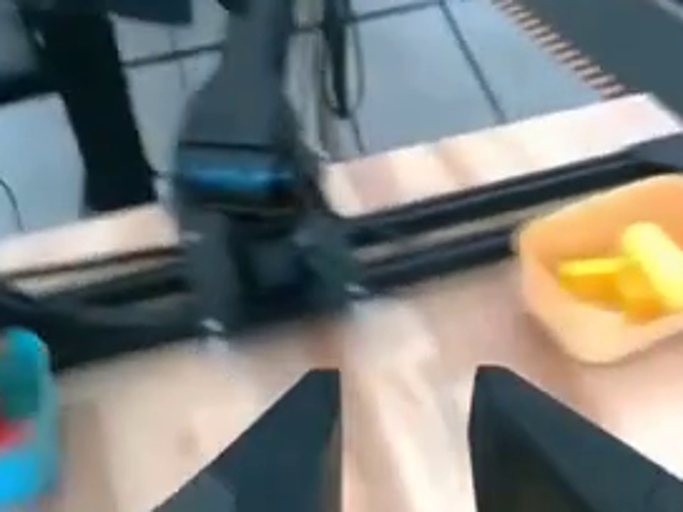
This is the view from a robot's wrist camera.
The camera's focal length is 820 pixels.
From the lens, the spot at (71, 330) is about 0.561 meters away.
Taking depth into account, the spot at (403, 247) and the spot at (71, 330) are 0.256 meters apart.
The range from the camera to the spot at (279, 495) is 0.070 meters.
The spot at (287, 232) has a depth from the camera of 0.574 meters.
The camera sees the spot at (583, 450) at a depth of 0.079 meters.
